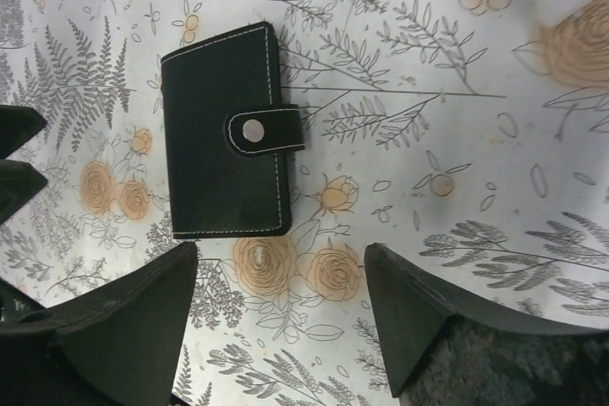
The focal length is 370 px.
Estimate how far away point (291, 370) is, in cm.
19.4
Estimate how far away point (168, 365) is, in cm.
11.5
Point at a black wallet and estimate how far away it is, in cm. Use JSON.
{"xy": [233, 130], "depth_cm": 15.1}
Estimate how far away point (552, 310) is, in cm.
13.8
